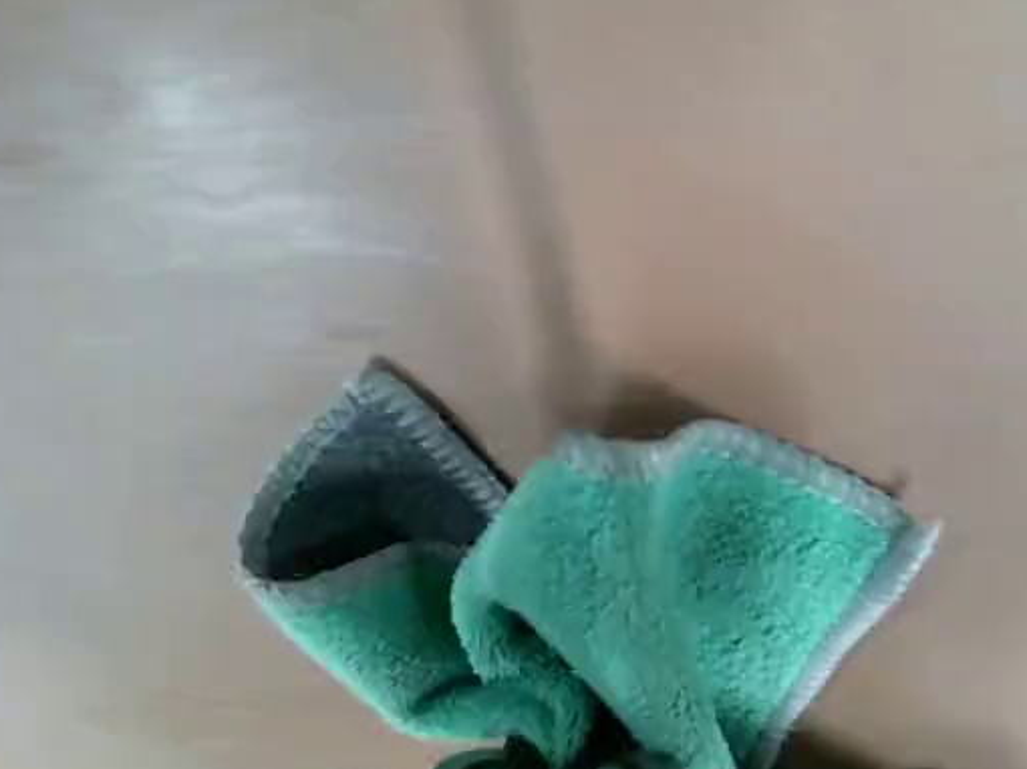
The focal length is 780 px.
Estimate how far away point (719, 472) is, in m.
0.115
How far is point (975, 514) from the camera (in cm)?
11.9
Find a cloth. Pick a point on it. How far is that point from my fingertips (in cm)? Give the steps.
Where the fingertips would meet: at (576, 704), depth ≈ 15.6 cm
Cloth: at (685, 580), depth ≈ 11.7 cm
Forward = object depth − fingertip depth = 11.7 − 15.6 = -3.9 cm
Right of the fingertips ≈ 1.8 cm
Down from the fingertips ≈ -3.2 cm
Total distance = √(forward² + right² + down²) = √((-3.9)² + 1.8² + (-3.2)²) = 5.4 cm
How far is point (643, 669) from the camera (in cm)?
11.4
